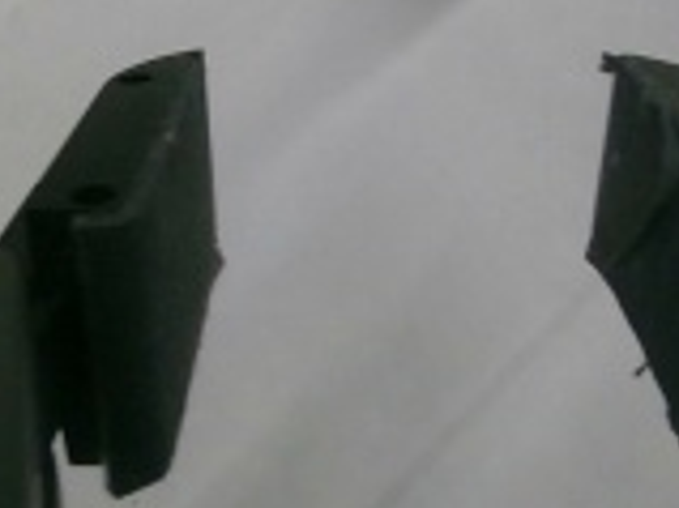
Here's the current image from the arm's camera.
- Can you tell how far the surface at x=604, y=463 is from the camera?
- 156 mm.
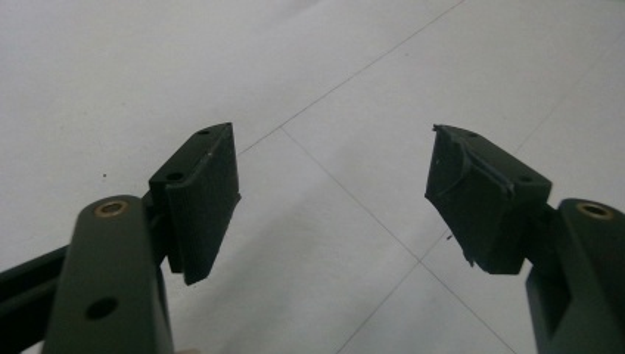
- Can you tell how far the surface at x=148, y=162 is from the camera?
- 150 mm.
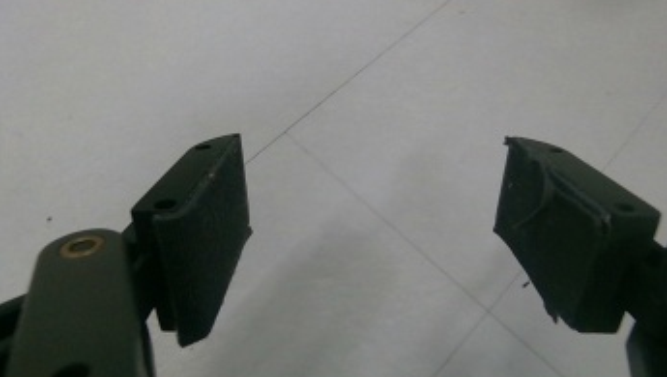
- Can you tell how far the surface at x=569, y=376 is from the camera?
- 116 mm.
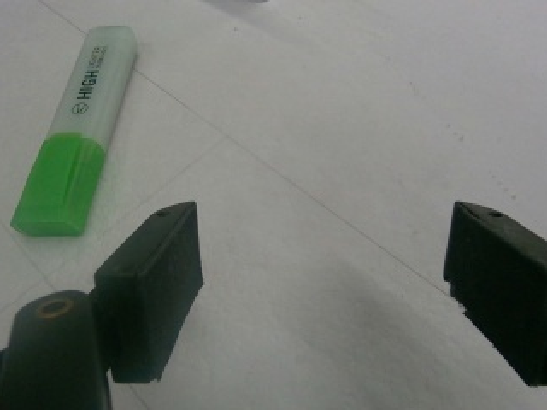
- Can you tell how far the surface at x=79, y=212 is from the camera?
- 146 mm.
